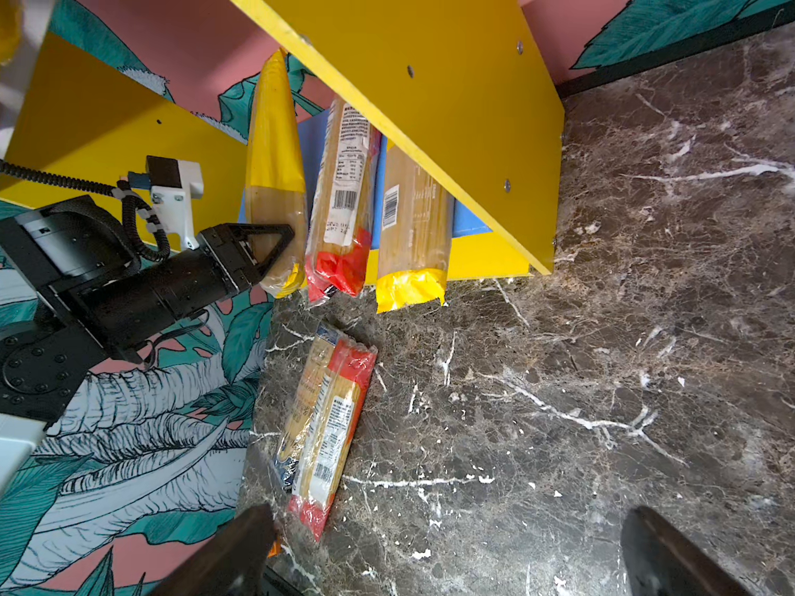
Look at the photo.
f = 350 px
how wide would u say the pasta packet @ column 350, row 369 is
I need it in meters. 0.071 meters.
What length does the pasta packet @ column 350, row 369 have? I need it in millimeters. 278 millimeters.
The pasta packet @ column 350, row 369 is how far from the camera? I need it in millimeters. 538 millimeters.
